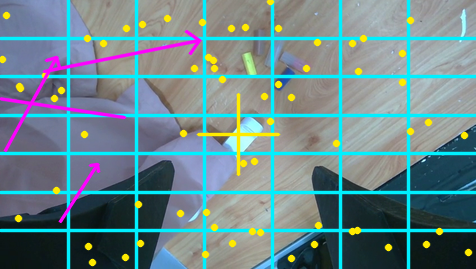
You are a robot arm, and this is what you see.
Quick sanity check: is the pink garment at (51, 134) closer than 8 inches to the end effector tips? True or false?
False.
